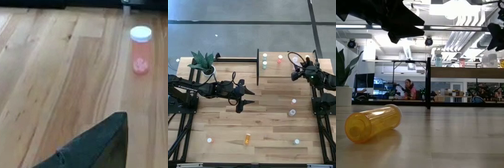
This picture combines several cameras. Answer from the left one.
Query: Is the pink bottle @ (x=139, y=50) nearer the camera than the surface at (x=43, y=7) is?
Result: Yes.
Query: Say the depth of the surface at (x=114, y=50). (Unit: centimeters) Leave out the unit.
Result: 47.1
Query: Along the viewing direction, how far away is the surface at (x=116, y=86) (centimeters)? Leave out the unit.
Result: 41.4
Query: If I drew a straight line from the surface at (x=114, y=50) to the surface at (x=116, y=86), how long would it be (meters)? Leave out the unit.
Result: 0.077
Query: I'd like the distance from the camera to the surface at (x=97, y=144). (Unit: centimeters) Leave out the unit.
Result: 8.1
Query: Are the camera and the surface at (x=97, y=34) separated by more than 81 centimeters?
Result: No.
